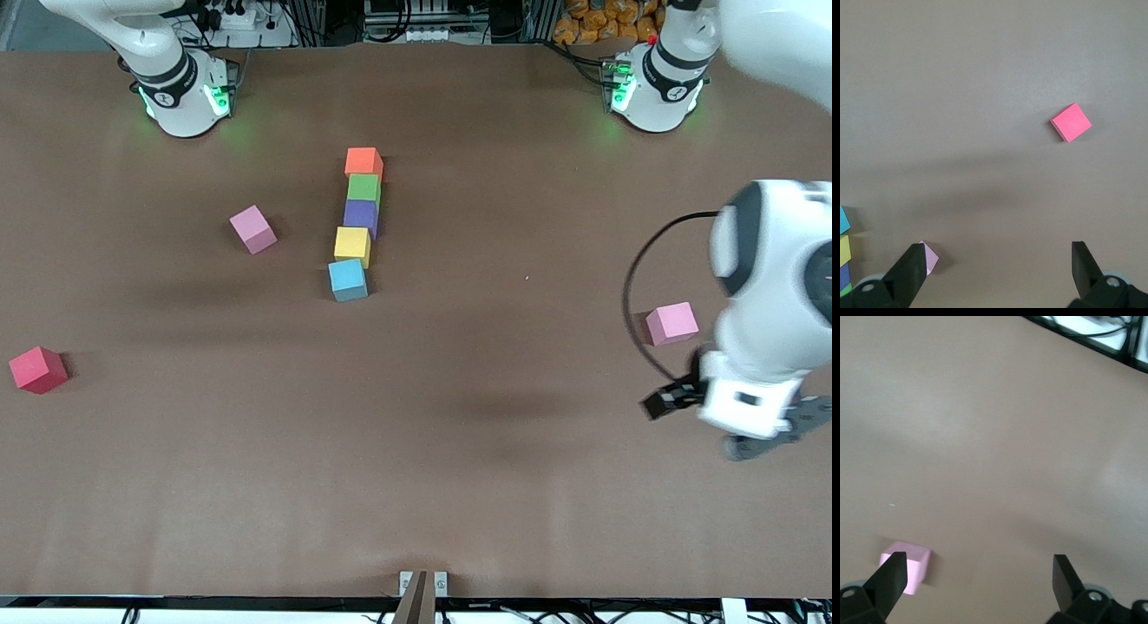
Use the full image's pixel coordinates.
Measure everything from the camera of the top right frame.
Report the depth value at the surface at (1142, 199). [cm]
55.7
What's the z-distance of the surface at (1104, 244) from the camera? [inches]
22.9
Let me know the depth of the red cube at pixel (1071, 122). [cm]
49.4
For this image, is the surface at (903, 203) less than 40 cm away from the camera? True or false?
false
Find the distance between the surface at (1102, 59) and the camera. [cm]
52.5
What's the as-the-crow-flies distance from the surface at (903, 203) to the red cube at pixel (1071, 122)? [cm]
43.8
